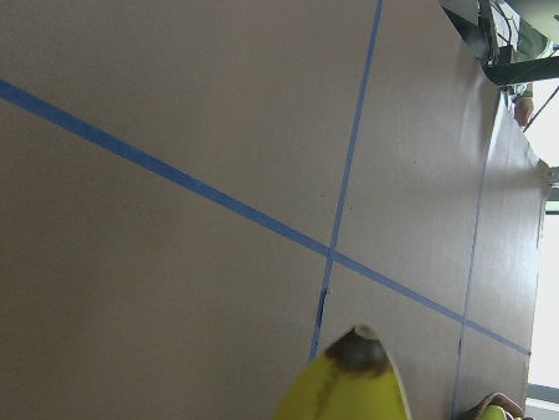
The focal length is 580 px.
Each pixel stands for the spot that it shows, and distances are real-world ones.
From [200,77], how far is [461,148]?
0.552 metres

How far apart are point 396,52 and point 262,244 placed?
33.6 cm

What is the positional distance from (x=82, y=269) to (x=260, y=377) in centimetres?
21.2

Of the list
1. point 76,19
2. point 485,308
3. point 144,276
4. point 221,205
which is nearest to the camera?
point 76,19

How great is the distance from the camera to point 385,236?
2.274ft

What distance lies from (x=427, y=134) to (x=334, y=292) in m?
0.295

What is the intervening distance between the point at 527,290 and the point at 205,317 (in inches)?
36.08

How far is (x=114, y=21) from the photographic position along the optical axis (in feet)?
1.254

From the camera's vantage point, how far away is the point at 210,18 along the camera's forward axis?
0.453 m

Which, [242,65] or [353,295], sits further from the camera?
[353,295]

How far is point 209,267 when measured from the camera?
1.501ft

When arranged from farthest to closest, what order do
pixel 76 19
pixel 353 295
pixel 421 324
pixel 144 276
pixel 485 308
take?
1. pixel 485 308
2. pixel 421 324
3. pixel 353 295
4. pixel 144 276
5. pixel 76 19

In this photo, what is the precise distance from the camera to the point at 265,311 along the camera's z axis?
516 millimetres

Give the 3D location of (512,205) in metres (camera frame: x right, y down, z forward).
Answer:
(0.433, -0.008, 1.086)

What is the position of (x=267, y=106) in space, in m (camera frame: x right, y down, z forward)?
(-0.011, -0.092, 0.512)

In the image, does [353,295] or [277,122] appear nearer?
[277,122]

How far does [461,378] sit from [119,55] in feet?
2.428

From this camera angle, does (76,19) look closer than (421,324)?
Yes

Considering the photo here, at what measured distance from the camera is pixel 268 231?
517mm

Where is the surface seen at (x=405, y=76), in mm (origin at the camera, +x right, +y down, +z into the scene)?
(158, -167, 727)

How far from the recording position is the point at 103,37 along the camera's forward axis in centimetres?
37.6

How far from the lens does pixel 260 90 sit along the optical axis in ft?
1.652

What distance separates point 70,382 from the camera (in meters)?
0.361
